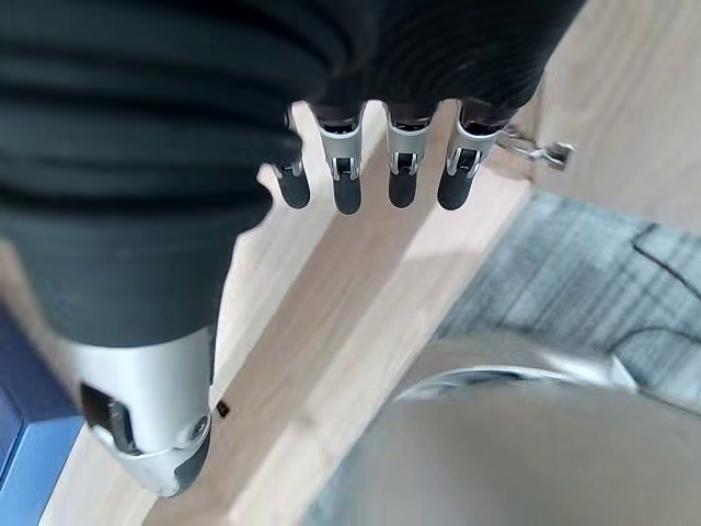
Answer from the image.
What's the distance from my viewpoint to the surface at column 543, row 214? A rough figure will do.
Roughly 53 centimeters

i need the depth for the surface at column 523, row 92
A rough figure will do.
Roughly 9 centimeters

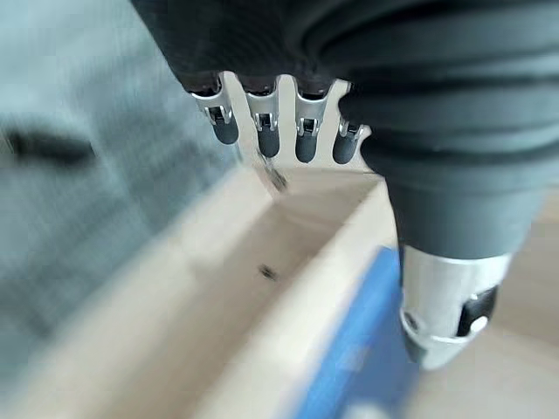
What's the distance from my viewpoint to the surface at column 300, row 69? A rough figure will do.
Roughly 8 centimeters

i need the depth for the surface at column 195, row 243
A rough figure will do.
Roughly 60 centimeters

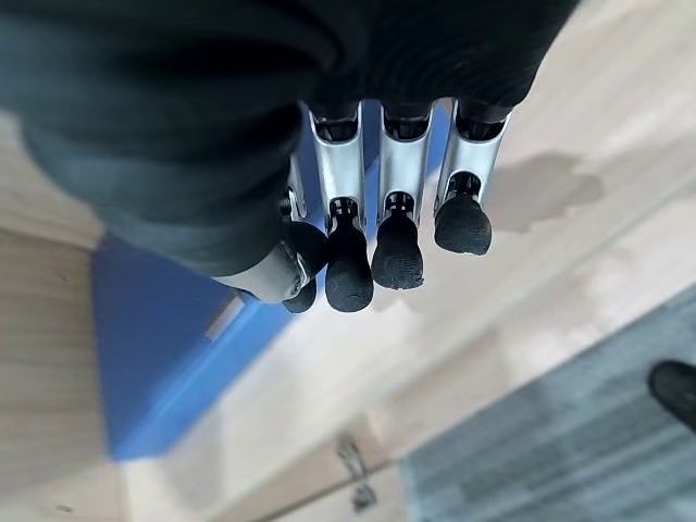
What's the distance from my viewpoint to the surface at column 82, row 347? A rough figure will do.
Roughly 33 centimeters

i need the depth for the surface at column 22, row 134
A rough figure will do.
Roughly 4 centimeters

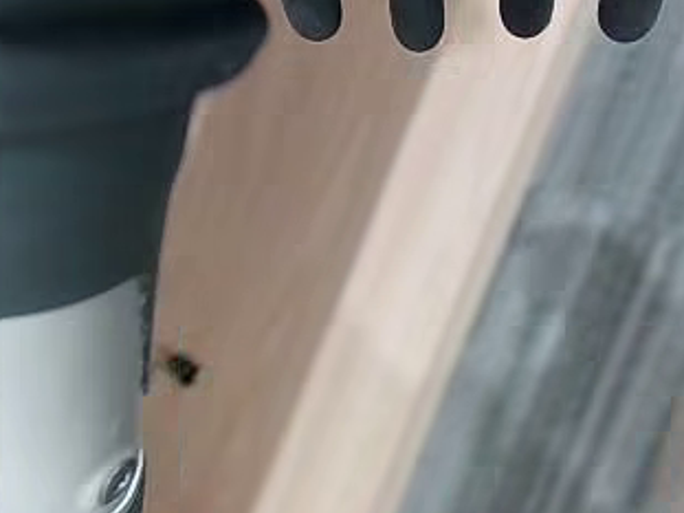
What's the distance from my viewpoint to the surface at column 605, row 408? A rough figure will do.
Roughly 59 centimeters

i need the depth for the surface at column 117, row 445
A rough figure will do.
Roughly 8 centimeters

